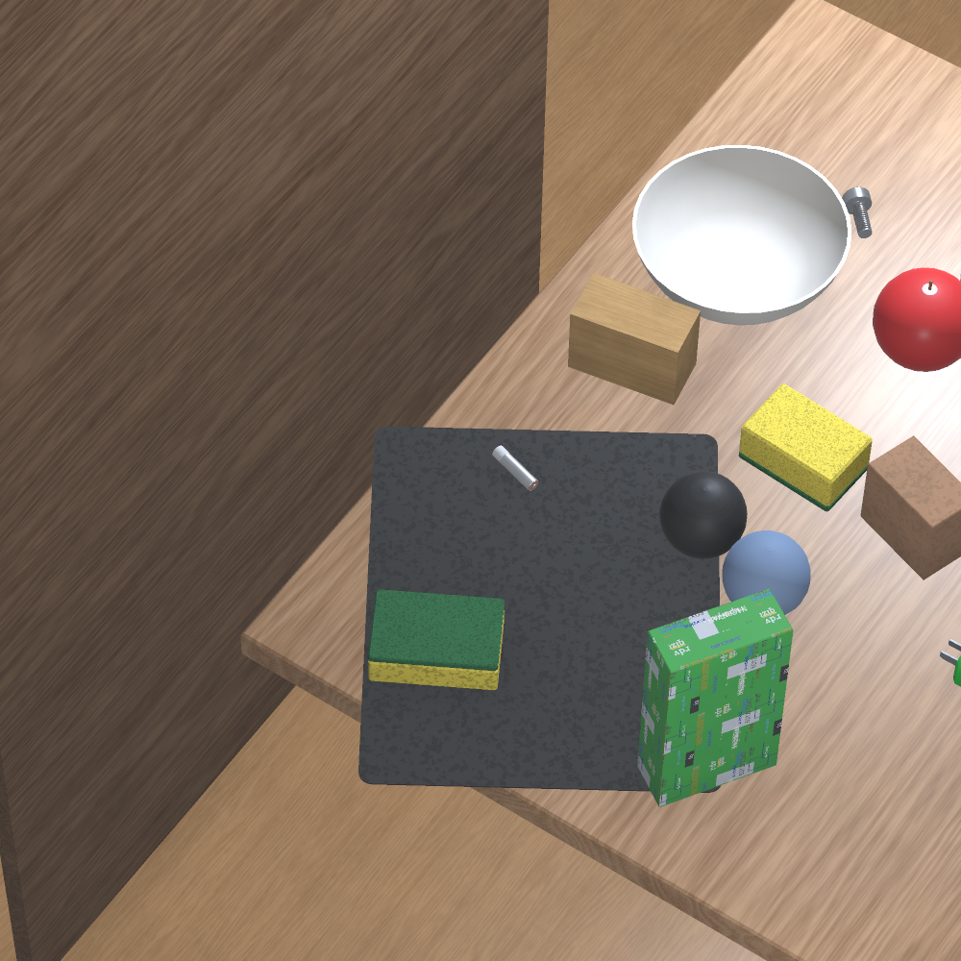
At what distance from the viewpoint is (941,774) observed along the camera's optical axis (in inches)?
120.23

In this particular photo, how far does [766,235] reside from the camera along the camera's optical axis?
10.993ft

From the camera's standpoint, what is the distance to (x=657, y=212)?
3.326 meters

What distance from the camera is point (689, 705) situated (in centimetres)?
293.5

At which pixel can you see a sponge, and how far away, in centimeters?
(436, 639), 307.9 centimeters

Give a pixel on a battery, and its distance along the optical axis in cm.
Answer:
(515, 468), 320.2 cm

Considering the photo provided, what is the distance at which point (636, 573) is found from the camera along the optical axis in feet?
10.358

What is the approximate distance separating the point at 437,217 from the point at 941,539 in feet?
2.655

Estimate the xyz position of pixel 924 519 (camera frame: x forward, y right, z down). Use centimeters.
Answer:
(310.7, 33.2, 2.9)

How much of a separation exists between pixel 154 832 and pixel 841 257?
99.9 centimetres

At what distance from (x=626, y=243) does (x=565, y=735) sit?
0.477m

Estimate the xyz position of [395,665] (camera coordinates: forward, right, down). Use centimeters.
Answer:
(307.5, -6.3, 13.7)

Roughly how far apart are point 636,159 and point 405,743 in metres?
1.498

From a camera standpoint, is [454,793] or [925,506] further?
[454,793]

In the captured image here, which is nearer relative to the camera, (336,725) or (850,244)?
(850,244)

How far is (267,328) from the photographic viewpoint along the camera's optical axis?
3.567 metres

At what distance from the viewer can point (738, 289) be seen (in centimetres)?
332.0

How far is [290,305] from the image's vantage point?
11.766ft
